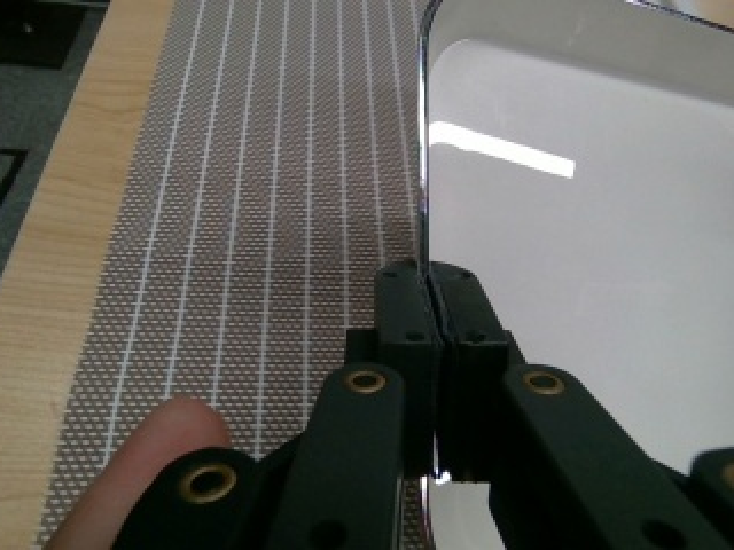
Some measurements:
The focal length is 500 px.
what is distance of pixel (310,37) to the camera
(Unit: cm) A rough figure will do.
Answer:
23 cm from the camera.
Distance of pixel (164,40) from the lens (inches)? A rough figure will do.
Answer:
8 in from the camera.
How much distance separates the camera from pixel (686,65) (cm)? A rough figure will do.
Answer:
I'd estimate 17 cm.
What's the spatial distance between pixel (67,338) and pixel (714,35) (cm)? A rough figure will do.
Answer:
It's about 23 cm.
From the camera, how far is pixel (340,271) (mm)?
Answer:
Depth: 168 mm.
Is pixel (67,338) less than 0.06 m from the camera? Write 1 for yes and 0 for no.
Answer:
0
